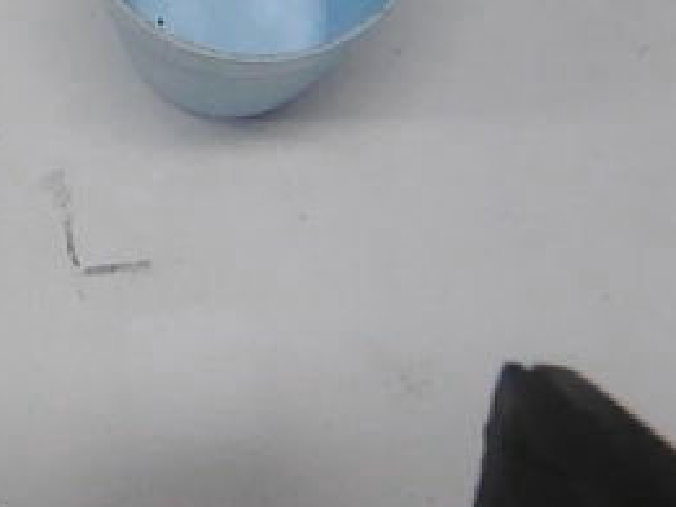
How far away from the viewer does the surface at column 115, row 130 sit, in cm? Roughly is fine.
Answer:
approx. 33 cm
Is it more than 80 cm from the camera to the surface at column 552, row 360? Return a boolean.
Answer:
false
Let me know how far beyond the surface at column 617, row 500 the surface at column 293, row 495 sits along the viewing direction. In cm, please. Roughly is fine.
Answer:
approx. 22 cm
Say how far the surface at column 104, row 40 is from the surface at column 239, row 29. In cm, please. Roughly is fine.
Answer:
approx. 4 cm
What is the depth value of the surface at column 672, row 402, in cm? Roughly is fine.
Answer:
approx. 34 cm
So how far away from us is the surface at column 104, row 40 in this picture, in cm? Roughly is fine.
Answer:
approx. 33 cm
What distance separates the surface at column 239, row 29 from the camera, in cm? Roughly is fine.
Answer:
approx. 34 cm
